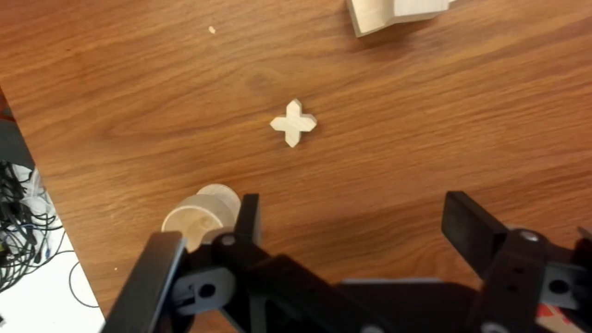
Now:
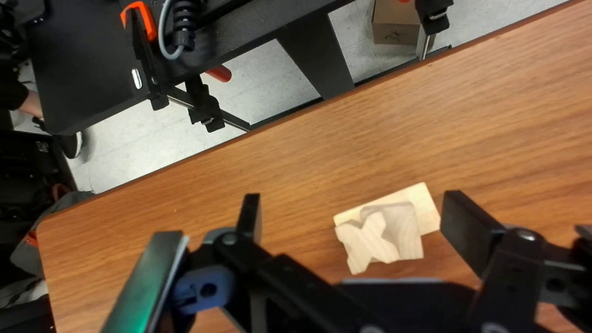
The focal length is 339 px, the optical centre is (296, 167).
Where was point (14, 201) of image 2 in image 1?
out of view
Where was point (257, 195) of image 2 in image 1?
on the gripper
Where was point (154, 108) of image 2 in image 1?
out of view
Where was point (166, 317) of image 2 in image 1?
on the gripper
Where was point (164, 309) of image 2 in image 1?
on the gripper
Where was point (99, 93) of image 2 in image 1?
out of view
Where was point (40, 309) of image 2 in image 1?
out of view
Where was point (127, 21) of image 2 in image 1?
out of view
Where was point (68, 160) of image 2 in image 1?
out of view
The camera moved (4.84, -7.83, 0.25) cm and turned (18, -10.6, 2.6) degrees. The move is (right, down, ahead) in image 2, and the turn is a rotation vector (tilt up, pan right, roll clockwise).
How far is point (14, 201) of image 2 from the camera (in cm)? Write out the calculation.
Same point in image 1: out of view, so can't triangulate
Depth by eye ≈ 107.8 cm
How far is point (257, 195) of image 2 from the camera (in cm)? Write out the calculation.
Same point in image 1: it moves with the camera, so can't triangulate
Depth by eye ≈ 14.7 cm
